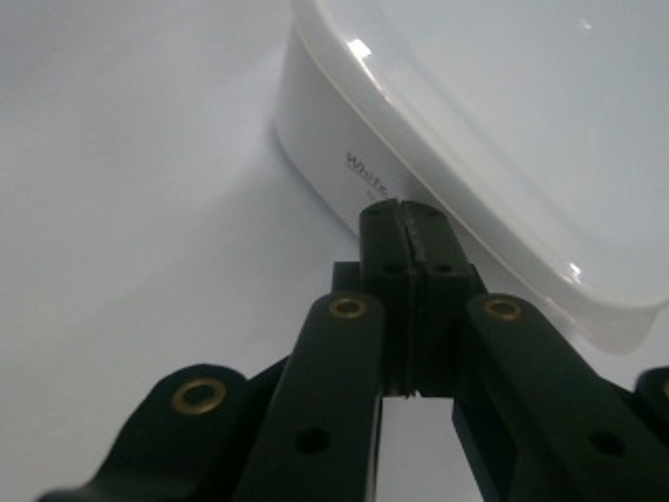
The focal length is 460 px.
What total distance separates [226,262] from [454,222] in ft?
0.216

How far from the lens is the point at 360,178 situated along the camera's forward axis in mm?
115

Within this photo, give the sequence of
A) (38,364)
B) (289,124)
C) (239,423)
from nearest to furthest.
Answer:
(239,423) < (38,364) < (289,124)

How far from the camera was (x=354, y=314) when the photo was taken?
7.8 centimetres

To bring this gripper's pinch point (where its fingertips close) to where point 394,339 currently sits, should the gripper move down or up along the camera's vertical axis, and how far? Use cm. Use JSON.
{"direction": "down", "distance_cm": 2.1}

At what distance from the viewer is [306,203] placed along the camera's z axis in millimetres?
145

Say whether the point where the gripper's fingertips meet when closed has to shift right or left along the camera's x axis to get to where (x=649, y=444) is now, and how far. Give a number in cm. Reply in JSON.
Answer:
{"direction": "right", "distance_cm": 2.3}

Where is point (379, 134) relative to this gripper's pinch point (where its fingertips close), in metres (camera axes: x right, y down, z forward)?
(-0.003, -0.021, -0.009)

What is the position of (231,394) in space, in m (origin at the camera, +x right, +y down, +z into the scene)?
(-0.014, 0.019, 0.063)

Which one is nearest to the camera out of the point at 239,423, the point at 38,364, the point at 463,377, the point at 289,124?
the point at 239,423

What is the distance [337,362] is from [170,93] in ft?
0.368

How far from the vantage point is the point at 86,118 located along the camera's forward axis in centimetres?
13.4

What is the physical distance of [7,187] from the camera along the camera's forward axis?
123mm

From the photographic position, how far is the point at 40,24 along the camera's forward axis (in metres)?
0.138

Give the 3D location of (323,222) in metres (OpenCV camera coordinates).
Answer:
(-0.003, -0.009, 0.144)

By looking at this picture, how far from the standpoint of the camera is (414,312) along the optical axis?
0.086m

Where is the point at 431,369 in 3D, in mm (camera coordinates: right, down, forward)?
(19, 22, 85)

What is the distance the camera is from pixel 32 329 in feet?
0.380

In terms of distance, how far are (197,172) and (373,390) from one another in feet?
0.325

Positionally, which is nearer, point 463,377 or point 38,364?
point 463,377

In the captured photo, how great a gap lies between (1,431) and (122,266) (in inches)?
1.77

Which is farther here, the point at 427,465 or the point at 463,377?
the point at 427,465

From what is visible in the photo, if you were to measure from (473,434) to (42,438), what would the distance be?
98 millimetres

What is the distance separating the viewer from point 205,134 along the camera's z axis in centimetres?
14.2

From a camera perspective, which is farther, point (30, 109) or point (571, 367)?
point (30, 109)

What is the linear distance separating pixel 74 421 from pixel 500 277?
0.108 m

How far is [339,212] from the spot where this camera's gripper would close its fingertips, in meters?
0.040
